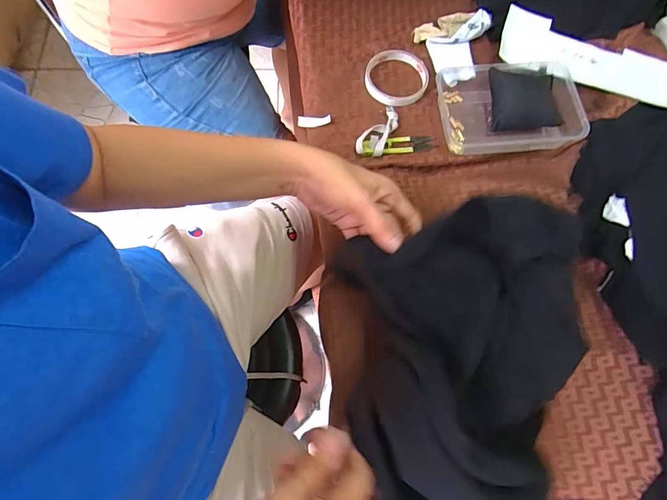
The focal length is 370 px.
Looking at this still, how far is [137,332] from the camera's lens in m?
0.28

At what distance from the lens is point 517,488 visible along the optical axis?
0.29 metres

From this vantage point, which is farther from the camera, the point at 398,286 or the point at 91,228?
the point at 398,286

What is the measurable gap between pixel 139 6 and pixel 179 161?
0.37 m

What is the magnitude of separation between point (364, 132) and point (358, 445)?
35.3cm

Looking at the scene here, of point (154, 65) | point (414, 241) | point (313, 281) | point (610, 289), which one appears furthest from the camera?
point (313, 281)

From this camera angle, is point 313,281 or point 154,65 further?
point 313,281

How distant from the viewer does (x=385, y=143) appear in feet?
1.55

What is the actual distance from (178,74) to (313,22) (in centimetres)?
24.8

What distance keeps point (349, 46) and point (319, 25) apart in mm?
59

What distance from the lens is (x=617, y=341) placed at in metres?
0.42

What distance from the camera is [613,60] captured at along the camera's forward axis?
1.670 ft

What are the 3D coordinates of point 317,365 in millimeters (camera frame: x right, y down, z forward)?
(-44, 321, 1027)

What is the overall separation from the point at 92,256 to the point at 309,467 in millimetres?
225

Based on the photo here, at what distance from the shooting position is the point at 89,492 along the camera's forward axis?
225 millimetres

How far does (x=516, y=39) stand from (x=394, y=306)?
0.41 m

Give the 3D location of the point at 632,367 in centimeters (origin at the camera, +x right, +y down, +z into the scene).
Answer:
(33.9, 13.3, 41.8)

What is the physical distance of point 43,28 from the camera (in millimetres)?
1315

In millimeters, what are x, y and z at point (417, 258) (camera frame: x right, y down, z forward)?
(77, 8, 338)

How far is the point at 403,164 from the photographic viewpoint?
469 millimetres

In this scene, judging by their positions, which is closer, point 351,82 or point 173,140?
point 173,140

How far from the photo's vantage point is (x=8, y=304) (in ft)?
0.69

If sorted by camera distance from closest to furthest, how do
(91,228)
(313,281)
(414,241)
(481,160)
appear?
(91,228) → (414,241) → (481,160) → (313,281)
